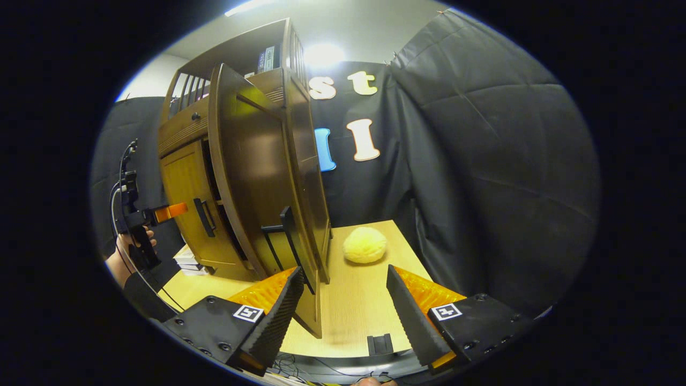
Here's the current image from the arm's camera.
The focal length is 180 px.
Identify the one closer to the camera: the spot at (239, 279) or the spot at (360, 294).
The spot at (360, 294).
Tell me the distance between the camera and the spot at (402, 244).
~69 cm.
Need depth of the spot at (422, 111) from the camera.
~75 cm.
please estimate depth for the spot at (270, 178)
~24 cm.
